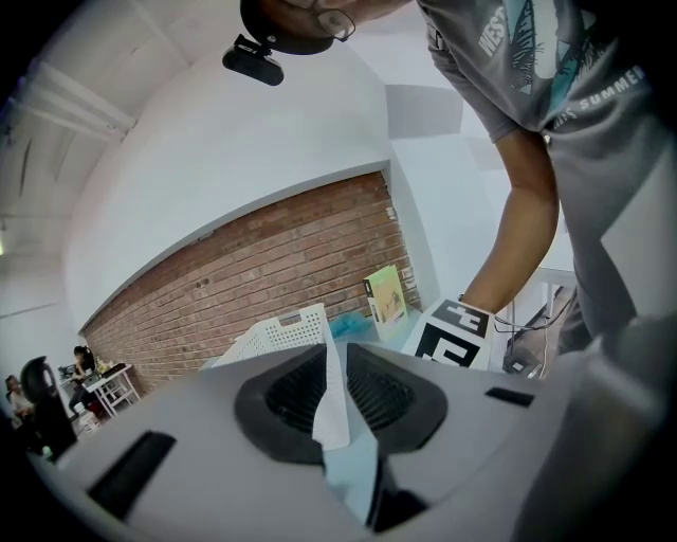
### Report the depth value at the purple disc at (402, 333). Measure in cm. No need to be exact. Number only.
not visible

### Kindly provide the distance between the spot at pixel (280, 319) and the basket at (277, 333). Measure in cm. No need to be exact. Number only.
5

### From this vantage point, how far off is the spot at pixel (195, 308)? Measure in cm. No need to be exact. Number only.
74

